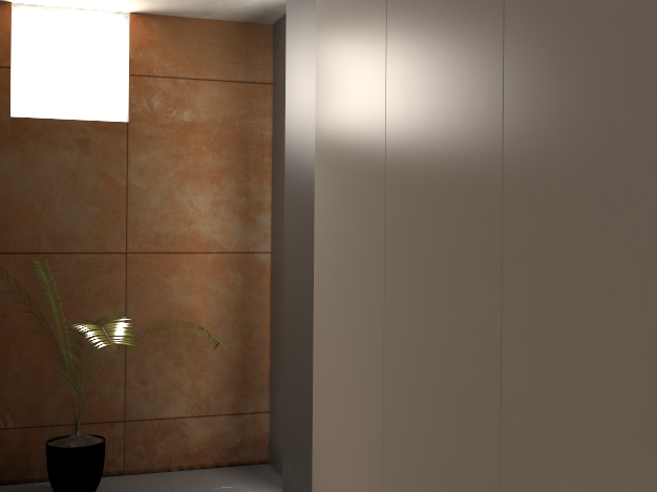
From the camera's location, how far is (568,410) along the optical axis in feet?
6.48

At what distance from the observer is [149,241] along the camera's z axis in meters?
5.17

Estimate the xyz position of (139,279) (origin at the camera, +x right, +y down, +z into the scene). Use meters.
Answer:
(-1.03, 0.18, 5.16)

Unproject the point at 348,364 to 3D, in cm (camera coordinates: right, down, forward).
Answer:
(7, 43, 336)

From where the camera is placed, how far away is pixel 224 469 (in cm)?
528

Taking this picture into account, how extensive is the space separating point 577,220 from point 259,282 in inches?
140

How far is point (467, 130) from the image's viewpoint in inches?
96.0

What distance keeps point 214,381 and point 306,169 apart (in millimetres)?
1571

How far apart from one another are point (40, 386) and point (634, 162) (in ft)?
13.1

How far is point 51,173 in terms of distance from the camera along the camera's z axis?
16.4ft

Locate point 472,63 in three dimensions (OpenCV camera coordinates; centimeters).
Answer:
(38, -48, 241)

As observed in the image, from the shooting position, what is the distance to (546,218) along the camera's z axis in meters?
2.06

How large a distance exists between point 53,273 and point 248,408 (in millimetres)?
1317

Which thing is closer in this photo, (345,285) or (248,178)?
(345,285)

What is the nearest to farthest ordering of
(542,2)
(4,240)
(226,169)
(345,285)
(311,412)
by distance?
(542,2) → (345,285) → (311,412) → (4,240) → (226,169)

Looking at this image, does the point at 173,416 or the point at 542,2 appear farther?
the point at 173,416

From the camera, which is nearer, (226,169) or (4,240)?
(4,240)

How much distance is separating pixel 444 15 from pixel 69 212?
3032 millimetres

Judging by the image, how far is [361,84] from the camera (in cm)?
324

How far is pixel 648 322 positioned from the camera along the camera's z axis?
1.71 meters

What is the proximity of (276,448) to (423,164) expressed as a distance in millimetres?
2917

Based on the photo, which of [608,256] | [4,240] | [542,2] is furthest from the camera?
[4,240]

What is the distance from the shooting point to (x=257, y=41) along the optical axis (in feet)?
17.5
